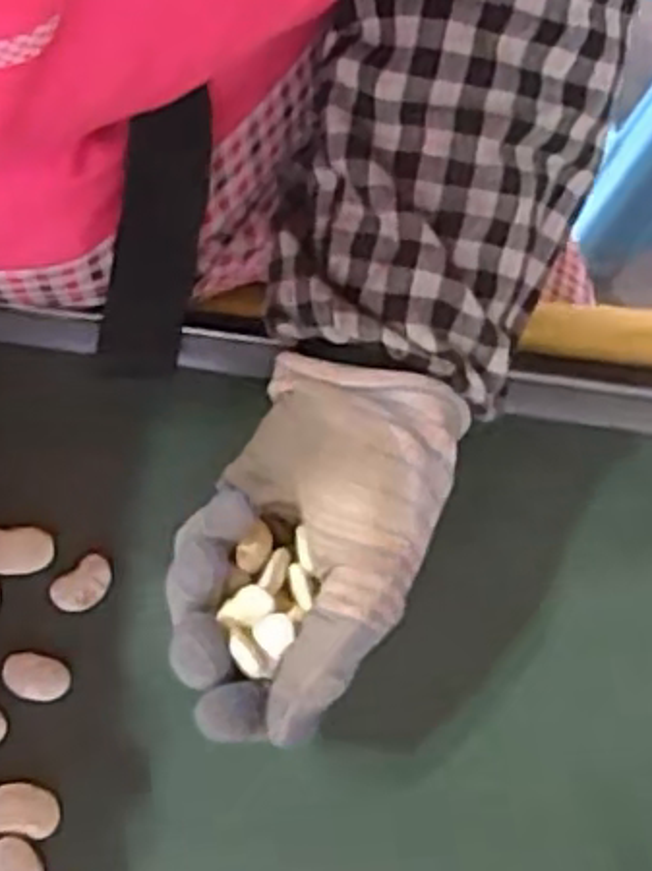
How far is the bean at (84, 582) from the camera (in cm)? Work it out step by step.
Endpoints: (54, 606), (110, 562)
Real size ≈ 2.8 cm
Apparent size = √((110 - 54)² + (606 - 562)²) = 71 px
Focal length ≈ 1080 px
Distance from the camera = focal length · real size / apparent size = 1080 · 2.8 / 71 = 42.6 cm
